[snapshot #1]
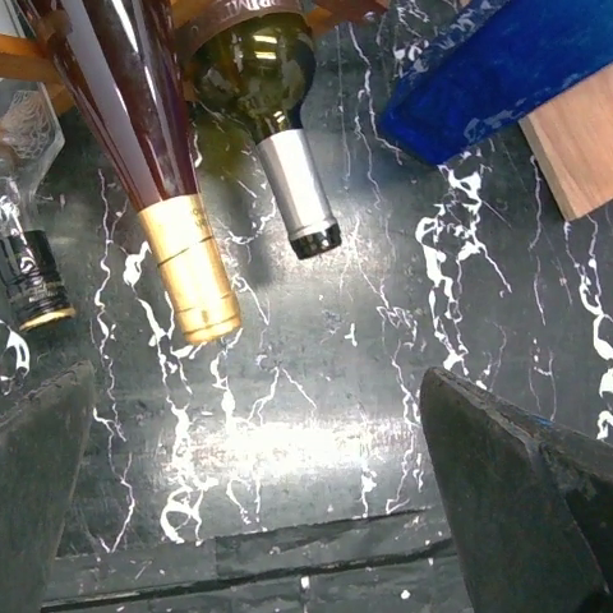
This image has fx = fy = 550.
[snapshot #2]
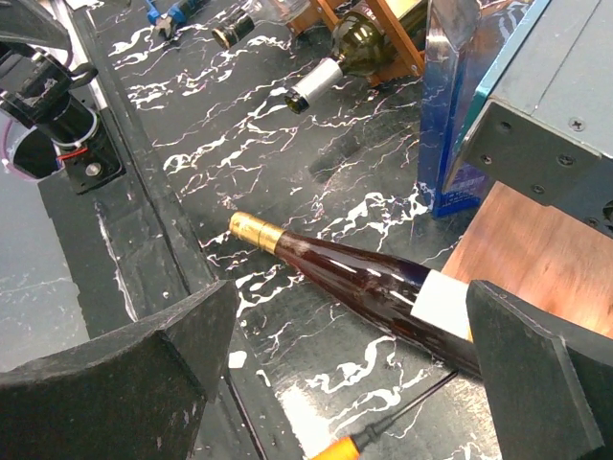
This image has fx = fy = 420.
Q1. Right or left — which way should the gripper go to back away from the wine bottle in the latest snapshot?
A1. left

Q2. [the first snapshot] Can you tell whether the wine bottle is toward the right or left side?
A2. left

